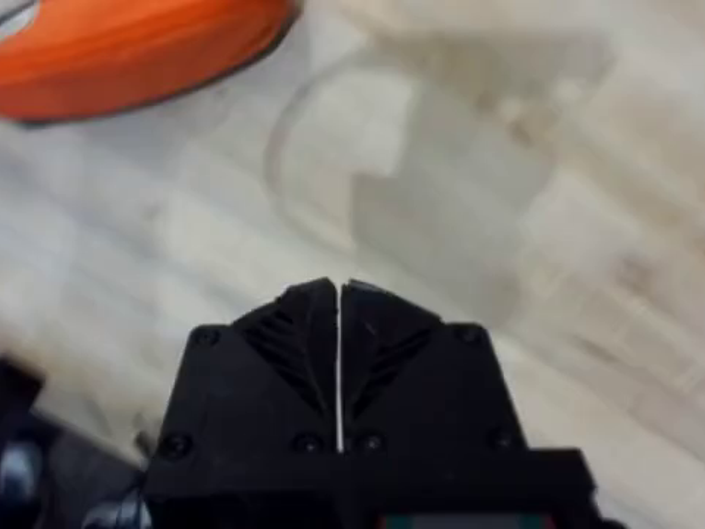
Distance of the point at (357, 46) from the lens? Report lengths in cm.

38.4 cm

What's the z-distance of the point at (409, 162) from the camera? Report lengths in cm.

41.3 cm

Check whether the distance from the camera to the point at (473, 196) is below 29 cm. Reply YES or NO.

NO

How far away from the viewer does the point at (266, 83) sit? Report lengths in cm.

39.3 cm

